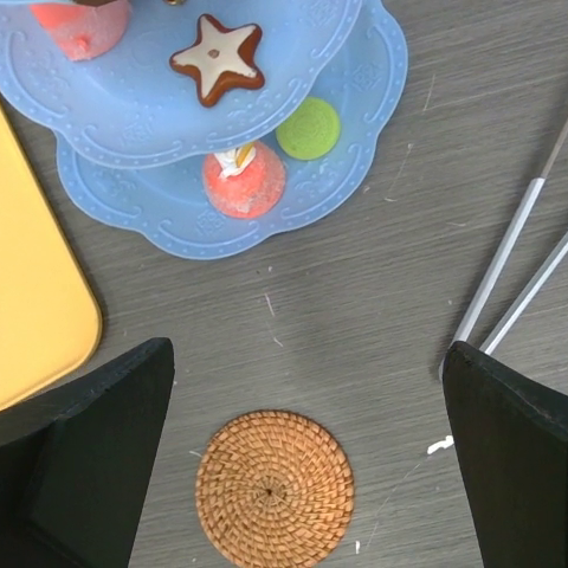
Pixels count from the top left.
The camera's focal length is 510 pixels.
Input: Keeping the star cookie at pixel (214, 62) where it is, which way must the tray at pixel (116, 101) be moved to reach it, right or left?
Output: right
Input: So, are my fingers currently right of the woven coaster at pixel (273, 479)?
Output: yes
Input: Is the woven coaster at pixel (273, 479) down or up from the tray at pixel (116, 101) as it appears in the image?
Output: down
